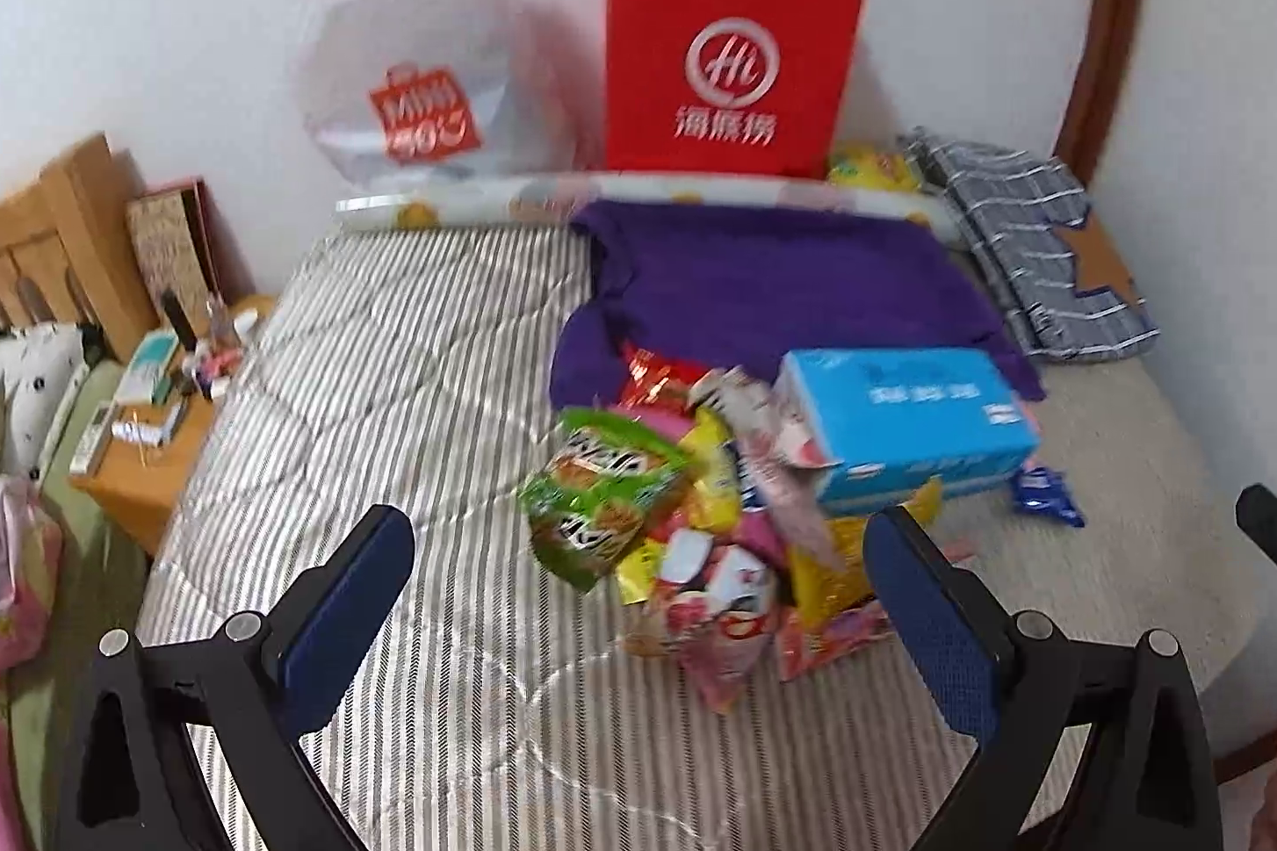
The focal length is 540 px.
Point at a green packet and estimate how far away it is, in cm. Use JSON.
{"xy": [587, 505], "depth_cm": 21.7}
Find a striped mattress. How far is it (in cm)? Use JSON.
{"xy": [495, 743], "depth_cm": 19.0}
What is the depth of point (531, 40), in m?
0.43
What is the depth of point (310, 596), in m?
0.07
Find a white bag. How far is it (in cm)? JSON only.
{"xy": [422, 73], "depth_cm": 38.6}
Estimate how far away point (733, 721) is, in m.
0.20
